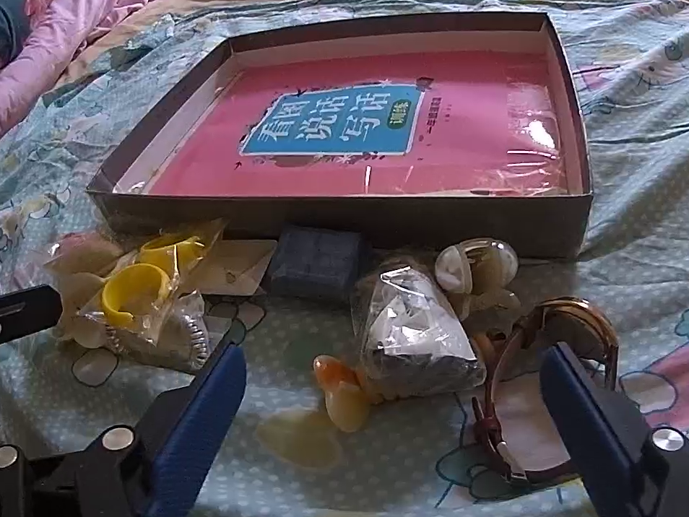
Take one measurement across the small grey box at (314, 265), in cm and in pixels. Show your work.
Real size ≈ 3.3 cm
Edges: (310, 298), (320, 229)
Size in the image = sqrt((320 - 310)^2 + (298 - 229)^2) = 70 px
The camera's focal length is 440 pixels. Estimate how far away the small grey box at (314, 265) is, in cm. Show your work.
Depth = focal length * real size / size in the image = 440 * 3.3 / 70 = 20.7 cm
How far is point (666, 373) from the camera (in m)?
0.154
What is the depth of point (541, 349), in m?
0.175
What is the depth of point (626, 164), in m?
0.238
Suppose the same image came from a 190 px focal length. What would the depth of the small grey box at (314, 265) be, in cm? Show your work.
Depth = focal length * real size / size in the image = 190 * 3.3 / 70 = 9.0 cm
